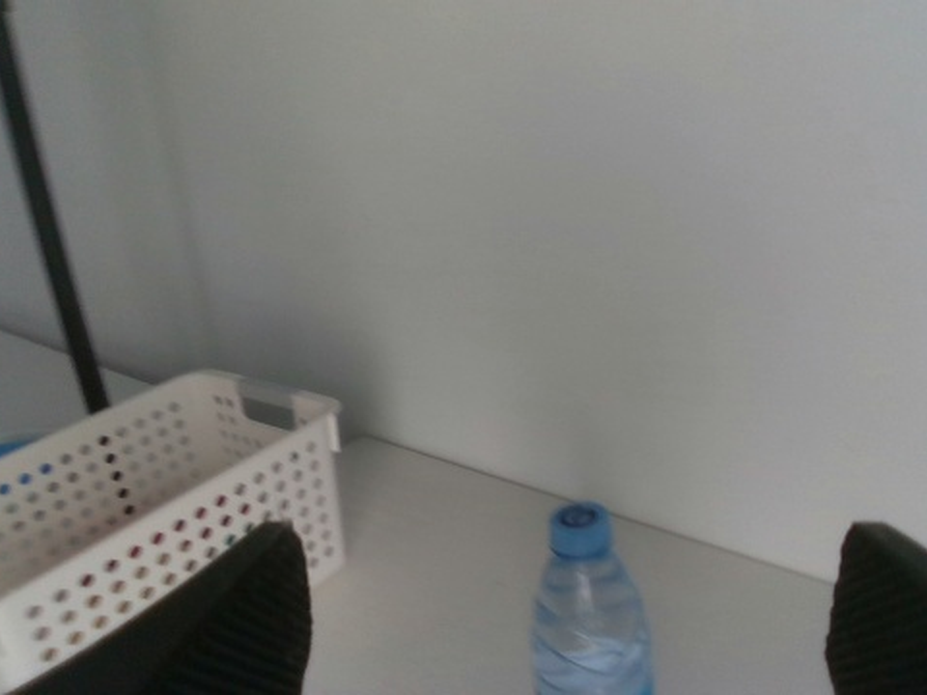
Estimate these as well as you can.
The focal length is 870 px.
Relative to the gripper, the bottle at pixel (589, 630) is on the right.
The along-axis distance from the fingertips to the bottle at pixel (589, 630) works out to 257mm.
